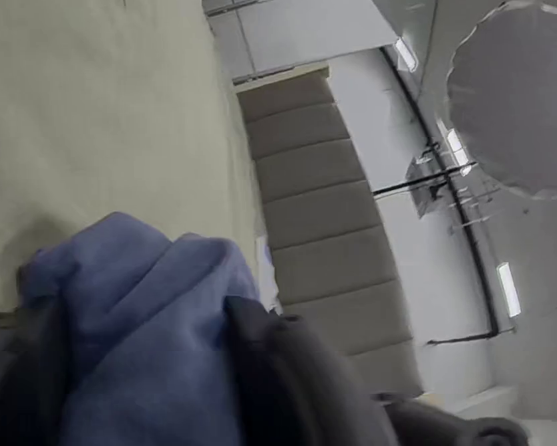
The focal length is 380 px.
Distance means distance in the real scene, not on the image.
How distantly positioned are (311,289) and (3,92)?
99.6cm

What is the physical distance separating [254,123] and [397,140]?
23.204ft

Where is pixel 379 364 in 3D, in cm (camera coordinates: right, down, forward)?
(27.4, 36.2, 94.9)

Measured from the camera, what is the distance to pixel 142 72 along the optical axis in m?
0.230

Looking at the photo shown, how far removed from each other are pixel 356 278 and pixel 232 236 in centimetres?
61.7

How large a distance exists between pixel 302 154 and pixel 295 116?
0.160 meters

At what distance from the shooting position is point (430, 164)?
7.378m

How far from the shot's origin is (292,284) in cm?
104.9

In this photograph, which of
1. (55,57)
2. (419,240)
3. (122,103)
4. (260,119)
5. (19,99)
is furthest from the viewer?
(419,240)

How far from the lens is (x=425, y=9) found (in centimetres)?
777.7

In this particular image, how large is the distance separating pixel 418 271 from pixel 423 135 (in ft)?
8.926

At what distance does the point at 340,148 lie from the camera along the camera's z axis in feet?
3.965

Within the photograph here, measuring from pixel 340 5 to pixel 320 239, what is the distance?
2790 mm

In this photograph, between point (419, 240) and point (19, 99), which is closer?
point (19, 99)

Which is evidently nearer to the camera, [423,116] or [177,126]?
[177,126]

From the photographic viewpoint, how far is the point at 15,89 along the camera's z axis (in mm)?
89

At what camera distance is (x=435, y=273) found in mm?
6849

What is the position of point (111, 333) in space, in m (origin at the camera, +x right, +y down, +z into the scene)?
(-0.044, 0.032, 0.097)

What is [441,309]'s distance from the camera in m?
6.708

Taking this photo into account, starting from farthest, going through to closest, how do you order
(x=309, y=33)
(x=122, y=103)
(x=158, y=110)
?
(x=309, y=33), (x=158, y=110), (x=122, y=103)

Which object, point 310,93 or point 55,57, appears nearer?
point 55,57

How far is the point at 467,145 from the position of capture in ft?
4.877

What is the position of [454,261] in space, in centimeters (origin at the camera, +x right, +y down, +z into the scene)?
(332.1, 81.8, 686.1)
